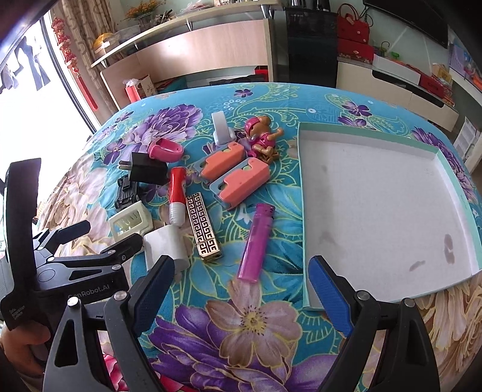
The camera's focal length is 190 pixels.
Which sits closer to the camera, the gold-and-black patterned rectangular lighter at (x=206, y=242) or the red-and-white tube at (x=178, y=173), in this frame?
Between the gold-and-black patterned rectangular lighter at (x=206, y=242) and the red-and-white tube at (x=178, y=173), the one closer to the camera is the gold-and-black patterned rectangular lighter.
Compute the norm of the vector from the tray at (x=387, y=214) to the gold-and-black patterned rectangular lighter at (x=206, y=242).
The distance from the tray at (x=387, y=214) to the gold-and-black patterned rectangular lighter at (x=206, y=242) is 8.1 inches.
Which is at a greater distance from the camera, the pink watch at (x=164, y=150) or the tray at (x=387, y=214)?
Comparing the tray at (x=387, y=214) and the pink watch at (x=164, y=150), the more distant object is the pink watch.
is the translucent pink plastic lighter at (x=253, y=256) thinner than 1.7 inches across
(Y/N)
Y.
